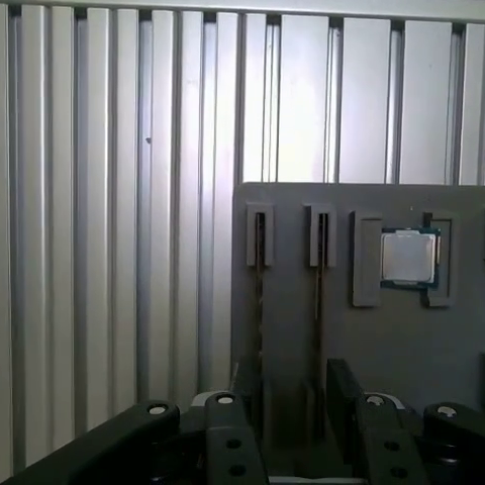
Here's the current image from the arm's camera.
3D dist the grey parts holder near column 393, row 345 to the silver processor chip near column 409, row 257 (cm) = 5.7
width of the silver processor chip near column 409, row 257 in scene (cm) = 3.1
